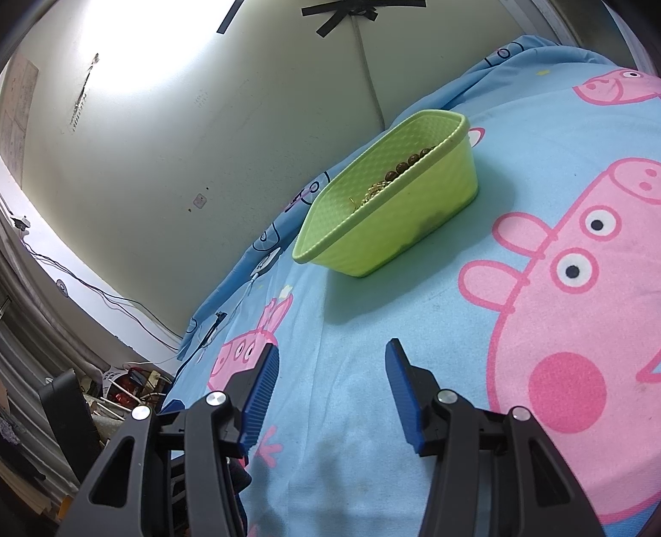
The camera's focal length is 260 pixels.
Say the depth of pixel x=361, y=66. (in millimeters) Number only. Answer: 340
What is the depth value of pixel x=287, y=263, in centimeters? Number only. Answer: 42.1
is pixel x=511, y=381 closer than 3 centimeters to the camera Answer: No.
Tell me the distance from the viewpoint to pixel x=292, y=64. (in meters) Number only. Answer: 0.344
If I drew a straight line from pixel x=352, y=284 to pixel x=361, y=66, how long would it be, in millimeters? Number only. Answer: 372
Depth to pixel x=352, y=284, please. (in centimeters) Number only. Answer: 22.4
